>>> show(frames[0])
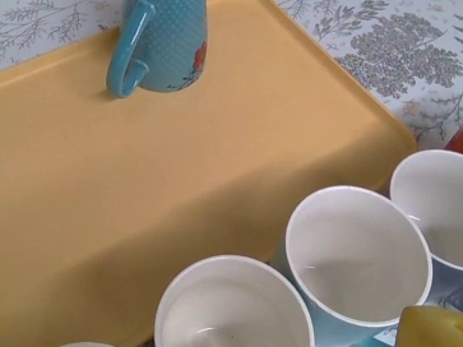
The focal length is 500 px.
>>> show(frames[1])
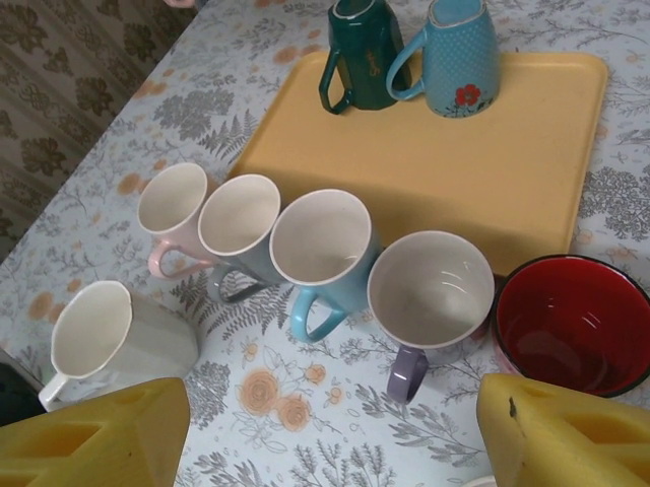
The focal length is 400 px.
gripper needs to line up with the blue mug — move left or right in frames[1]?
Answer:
Right.
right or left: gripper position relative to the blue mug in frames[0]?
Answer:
Right.
